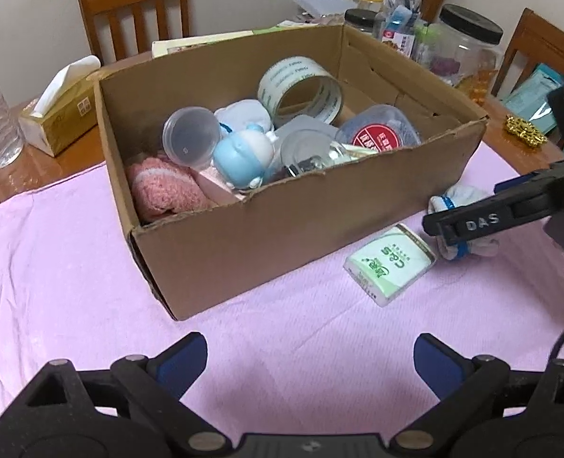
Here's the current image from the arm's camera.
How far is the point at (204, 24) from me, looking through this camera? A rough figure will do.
116 centimeters
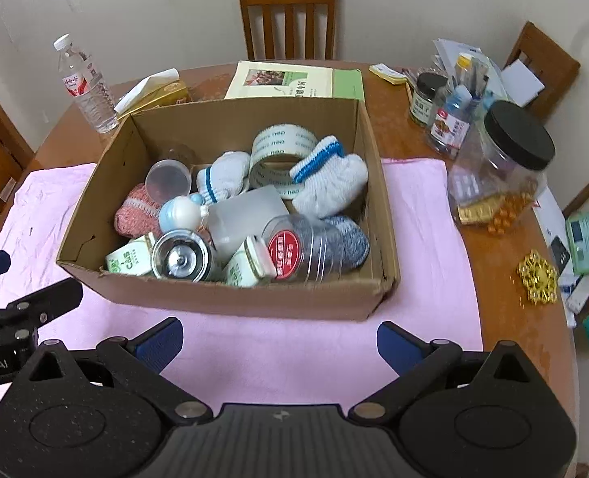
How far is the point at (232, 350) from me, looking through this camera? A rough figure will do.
28 centimeters
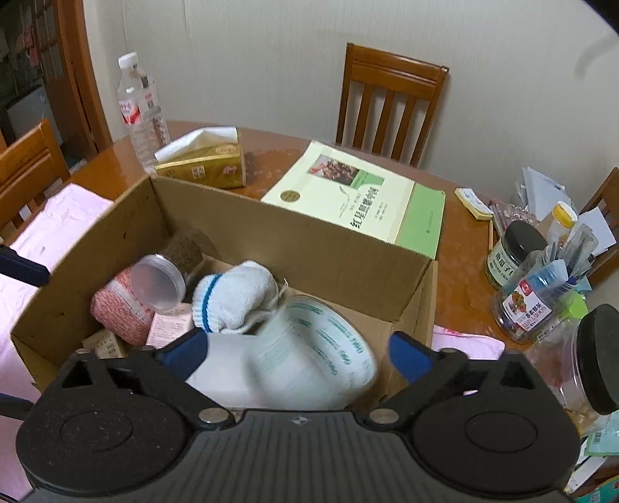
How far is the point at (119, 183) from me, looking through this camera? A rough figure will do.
43 centimeters
